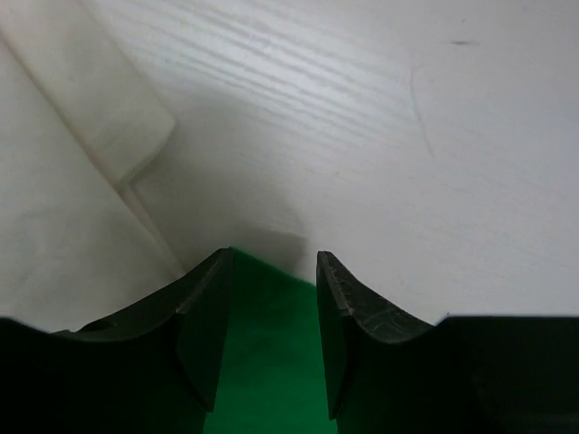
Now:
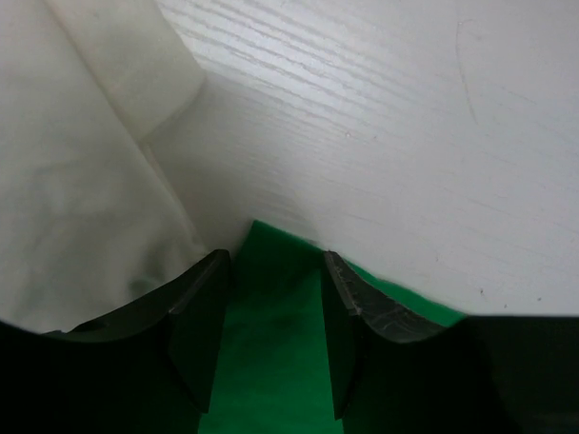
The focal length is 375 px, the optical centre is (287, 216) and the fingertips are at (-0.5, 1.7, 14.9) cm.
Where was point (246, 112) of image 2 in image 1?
[215, 152]
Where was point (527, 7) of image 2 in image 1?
[474, 52]
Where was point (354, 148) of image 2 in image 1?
[317, 183]
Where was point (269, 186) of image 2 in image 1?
[241, 218]
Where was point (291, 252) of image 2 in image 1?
[264, 279]
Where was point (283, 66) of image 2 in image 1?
[247, 111]
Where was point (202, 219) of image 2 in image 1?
[181, 250]
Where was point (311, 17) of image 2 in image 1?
[273, 67]
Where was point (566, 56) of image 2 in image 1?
[513, 95]
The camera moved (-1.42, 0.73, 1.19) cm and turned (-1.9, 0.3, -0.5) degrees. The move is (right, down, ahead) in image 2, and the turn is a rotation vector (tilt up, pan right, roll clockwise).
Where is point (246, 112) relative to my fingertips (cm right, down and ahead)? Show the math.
Same point in image 1: (215, 152)
Lens distortion: small
Corrected for the turn = (215, 152) rotated by (1.9, -0.3, 0.5) degrees = (213, 138)
Parallax in x = 213 − 246 = -33 px
Pixels from centre = 213 − 287 = -74 px
Depth = (focal length × move right − pixels from centre × move ahead) / parallax = (375 × (-1.42) − (-74) × 1.19) / (-33) = (-532.5 − (-88.06)) / (-33) = -444.44 / (-33) = 13.5 cm
Right of the camera = (x − centre x) × depth / focal length = (246 − 287) × 13.5 / 375 = -1.5 cm
Down from the camera = (y − centre y) × depth / focal length = (112 − 216) × 13.5 / 375 = -3.7 cm
From the fingertips = (right, down, depth) − fingertips = (-1.5, -3.7, 13.5) − (-0.5, 1.7, 14.9) = (-1.0, -5.4, -1.4) cm
Between the fingers? no
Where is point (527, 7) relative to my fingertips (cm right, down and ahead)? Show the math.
Same point in image 1: (474, 52)
Lens distortion: small
Corrected for the turn = (474, 52) rotated by (1.9, -0.3, 0.5) degrees = (476, 39)
Parallax in x = 476 − 527 = -51 px
Pixels from centre = 476 − 287 = 189 px
Depth = (focal length × move right − pixels from centre × move ahead) / parallax = (375 × (-1.42) − 189 × 1.19) / (-51) = (-532.5 − 224.91) / (-51) = -757.41 / (-51) = 14.9 cm
Right of the camera ≈ 9.7 cm
Down from the camera ≈ -8.5 cm
From the fingertips = (right, down, depth) − fingertips = (9.7, -8.5, 14.9) − (-0.5, 1.7, 14.9) = (10.2, -10.2, 0.0) cm
Between the fingers? no
